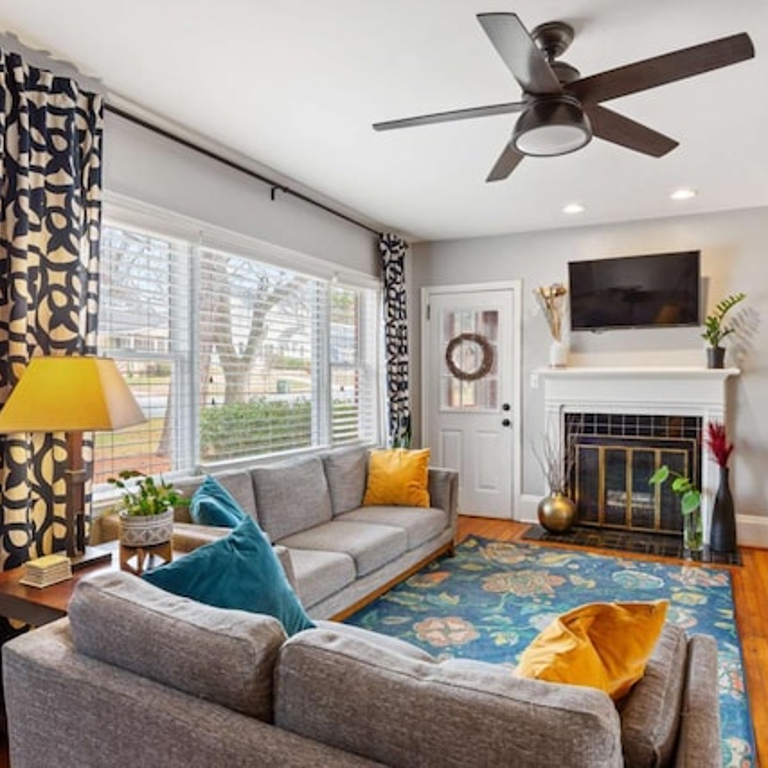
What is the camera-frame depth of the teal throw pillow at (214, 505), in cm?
238.5
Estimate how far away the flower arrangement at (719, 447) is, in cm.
398.0
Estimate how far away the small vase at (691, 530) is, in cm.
395.3
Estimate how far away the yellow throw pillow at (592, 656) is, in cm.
104.9
